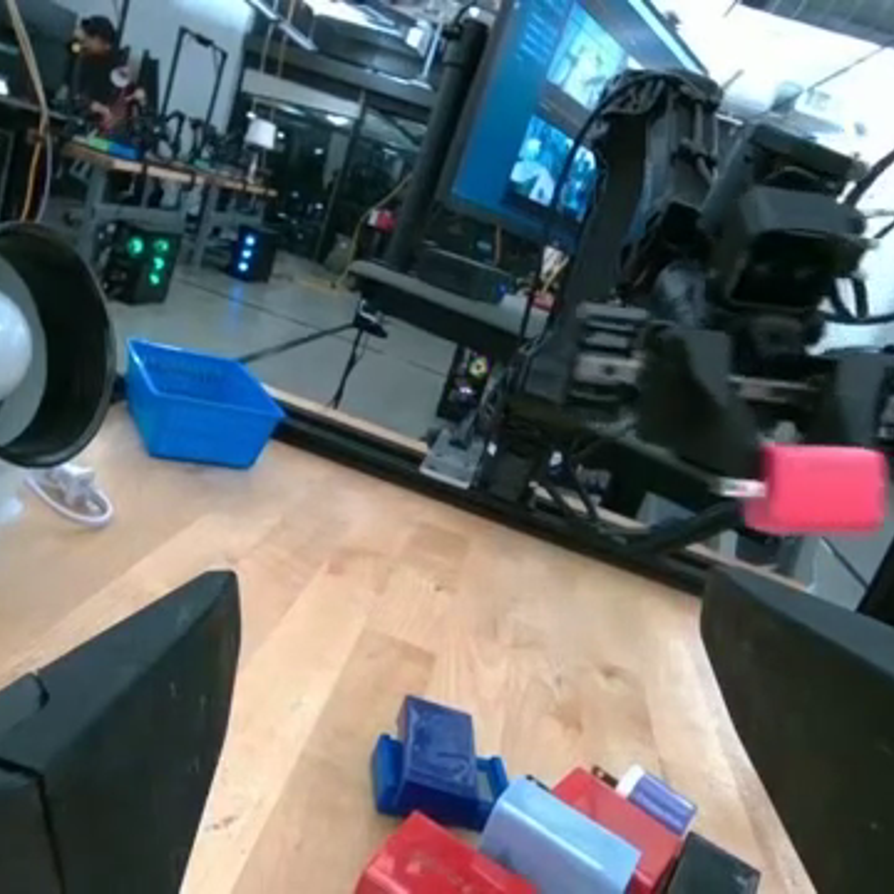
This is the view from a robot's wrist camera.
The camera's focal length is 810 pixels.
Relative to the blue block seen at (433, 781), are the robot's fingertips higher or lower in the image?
higher
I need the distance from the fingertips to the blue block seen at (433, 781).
25.5 centimeters
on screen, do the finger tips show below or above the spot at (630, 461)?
below
